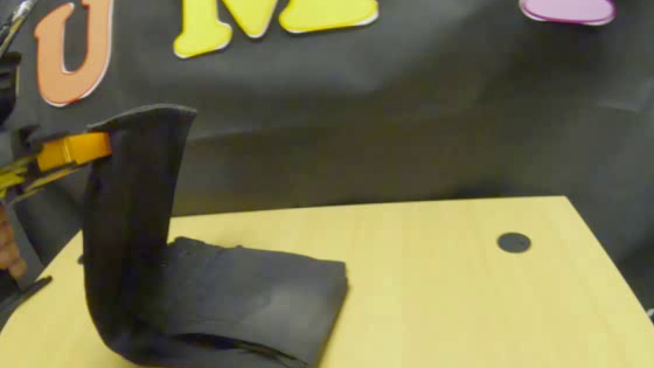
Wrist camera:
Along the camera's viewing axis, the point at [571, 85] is 50.2 cm out.
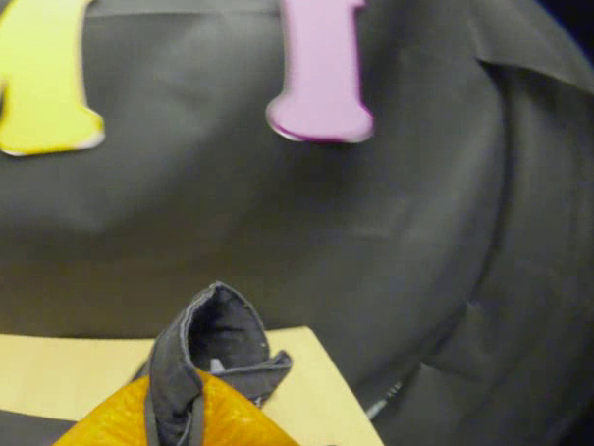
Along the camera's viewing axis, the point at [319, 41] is 39.8 cm out.
